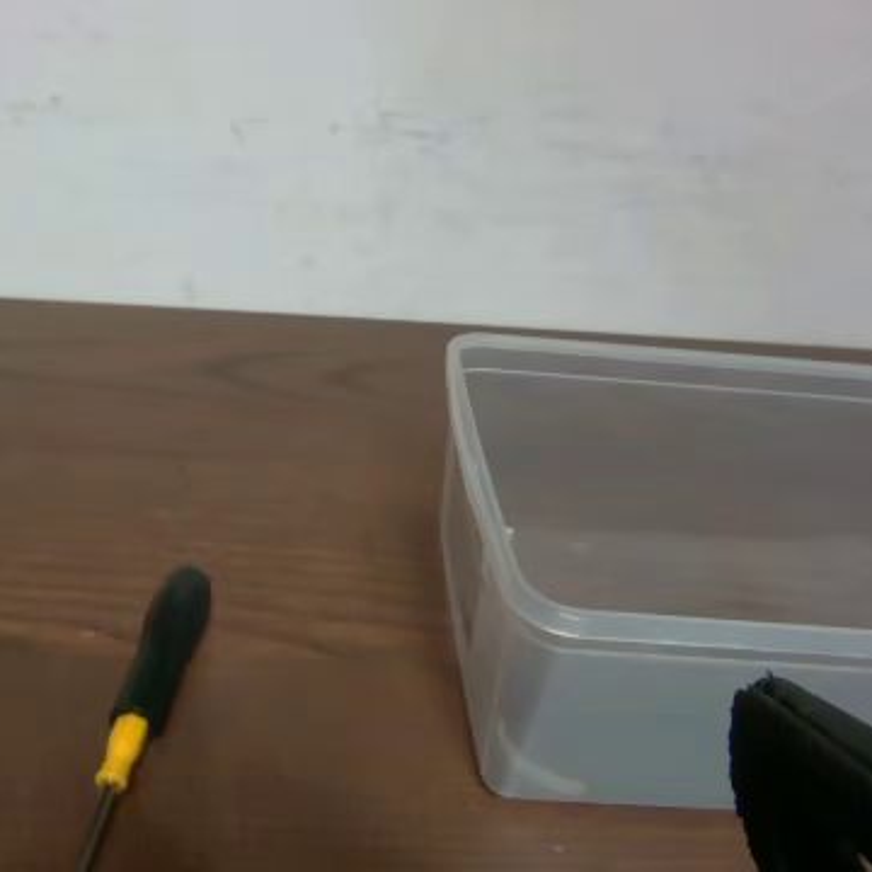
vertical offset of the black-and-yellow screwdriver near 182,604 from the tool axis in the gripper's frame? Down 14.1 centimeters.
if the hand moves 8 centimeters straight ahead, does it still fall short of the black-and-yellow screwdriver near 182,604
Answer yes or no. Yes.
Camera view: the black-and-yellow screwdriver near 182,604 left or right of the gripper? left
